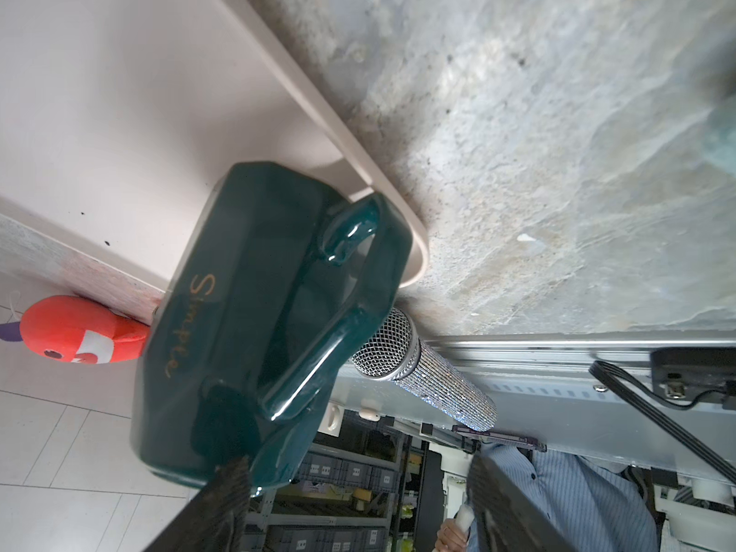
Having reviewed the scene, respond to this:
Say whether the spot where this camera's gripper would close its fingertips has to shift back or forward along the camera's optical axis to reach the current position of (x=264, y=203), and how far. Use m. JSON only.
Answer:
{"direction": "forward", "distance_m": 0.025}

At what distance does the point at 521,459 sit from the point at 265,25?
94.6 centimetres

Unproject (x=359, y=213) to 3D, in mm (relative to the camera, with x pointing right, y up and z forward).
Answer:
(-3, 19, 105)

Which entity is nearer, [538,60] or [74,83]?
[538,60]

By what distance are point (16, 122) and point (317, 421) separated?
0.189 m

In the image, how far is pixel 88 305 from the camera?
0.471 meters

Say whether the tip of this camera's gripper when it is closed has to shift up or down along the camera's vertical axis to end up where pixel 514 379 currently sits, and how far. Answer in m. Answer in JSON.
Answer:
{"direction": "down", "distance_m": 0.033}

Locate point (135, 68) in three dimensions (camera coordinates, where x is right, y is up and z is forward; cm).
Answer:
(-7.8, 6.5, 10.6)

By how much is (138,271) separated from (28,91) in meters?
0.179

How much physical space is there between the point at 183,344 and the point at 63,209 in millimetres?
200

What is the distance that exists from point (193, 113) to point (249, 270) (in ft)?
0.201

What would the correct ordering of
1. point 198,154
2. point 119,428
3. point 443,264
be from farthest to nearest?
1. point 119,428
2. point 443,264
3. point 198,154

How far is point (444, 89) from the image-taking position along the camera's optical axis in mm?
93

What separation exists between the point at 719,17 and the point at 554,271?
3.77 inches

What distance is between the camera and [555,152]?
0.333 ft

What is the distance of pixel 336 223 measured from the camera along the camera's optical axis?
0.111m

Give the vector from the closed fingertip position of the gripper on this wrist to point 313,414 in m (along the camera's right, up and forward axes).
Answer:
(-0.015, 0.010, 0.018)

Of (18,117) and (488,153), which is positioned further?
(18,117)

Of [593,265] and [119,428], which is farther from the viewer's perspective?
[119,428]

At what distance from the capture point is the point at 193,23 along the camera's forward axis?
0.090 meters

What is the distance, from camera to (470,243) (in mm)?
148

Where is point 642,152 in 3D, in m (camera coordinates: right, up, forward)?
(0.079, 0.033, 0.095)

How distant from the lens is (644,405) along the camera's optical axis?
0.585 feet

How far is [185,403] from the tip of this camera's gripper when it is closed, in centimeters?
5.6

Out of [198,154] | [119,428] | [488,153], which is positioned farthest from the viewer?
[119,428]

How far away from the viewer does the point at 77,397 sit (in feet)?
1.882

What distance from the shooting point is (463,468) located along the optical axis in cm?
92.0
